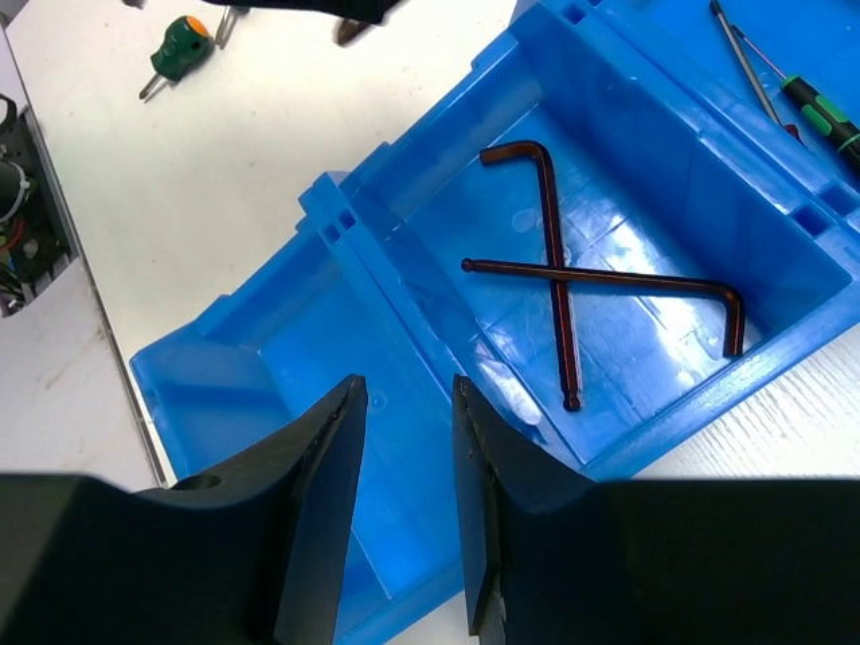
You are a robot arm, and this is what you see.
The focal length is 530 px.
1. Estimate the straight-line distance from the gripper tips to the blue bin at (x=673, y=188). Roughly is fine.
Looks like 192 mm.
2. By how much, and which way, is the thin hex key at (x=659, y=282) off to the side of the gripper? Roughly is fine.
134 mm to the right.
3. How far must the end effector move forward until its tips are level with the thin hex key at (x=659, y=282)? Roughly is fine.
Around 127 mm to go.
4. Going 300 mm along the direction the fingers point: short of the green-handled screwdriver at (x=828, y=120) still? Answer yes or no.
No
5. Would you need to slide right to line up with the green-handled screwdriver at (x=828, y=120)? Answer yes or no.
Yes
